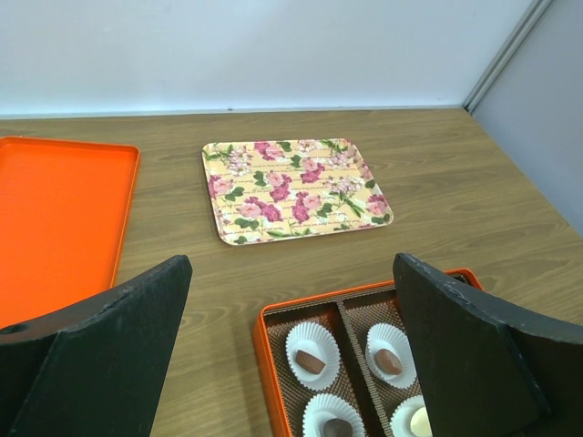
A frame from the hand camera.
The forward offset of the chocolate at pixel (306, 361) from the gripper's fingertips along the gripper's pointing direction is 5.8 centimeters.
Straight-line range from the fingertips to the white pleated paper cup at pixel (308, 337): 32.0 centimeters.
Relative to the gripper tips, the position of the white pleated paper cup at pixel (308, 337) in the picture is lower.
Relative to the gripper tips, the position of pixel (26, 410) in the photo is lower.
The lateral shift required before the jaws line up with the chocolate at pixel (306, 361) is 1.6 centimeters right.
